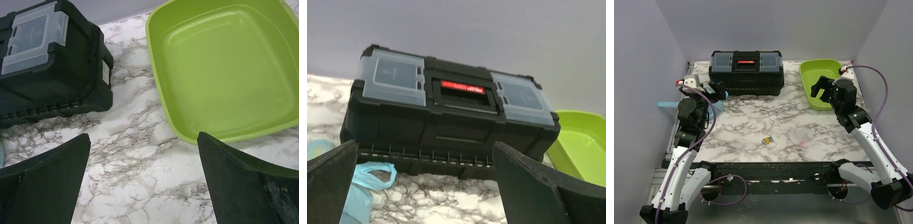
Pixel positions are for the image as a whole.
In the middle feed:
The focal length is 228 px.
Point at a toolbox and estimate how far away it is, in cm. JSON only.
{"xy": [449, 113], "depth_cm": 38.0}
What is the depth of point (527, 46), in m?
0.64
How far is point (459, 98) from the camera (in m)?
0.44
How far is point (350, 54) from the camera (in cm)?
62.6
